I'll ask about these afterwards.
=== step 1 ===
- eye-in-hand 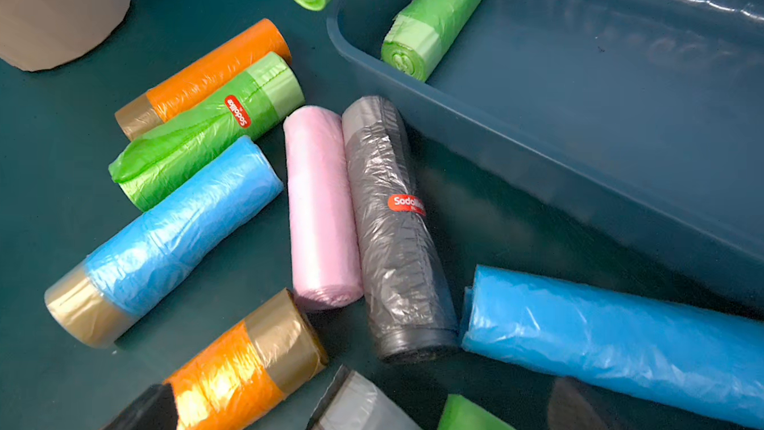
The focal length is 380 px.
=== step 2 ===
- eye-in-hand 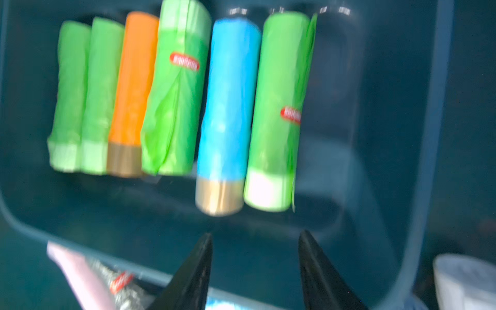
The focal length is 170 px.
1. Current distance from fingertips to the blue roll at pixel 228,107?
approximately 9.4 cm
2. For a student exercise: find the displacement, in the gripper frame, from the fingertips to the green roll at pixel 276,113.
right by 1.7 cm / up by 5.2 cm / forward by 6.6 cm
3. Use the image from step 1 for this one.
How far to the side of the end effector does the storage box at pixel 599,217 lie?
right by 13.4 cm
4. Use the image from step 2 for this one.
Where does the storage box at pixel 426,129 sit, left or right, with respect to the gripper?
right
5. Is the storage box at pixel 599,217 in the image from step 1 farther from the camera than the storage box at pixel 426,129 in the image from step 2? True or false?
true
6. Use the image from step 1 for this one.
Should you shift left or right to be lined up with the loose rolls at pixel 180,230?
left
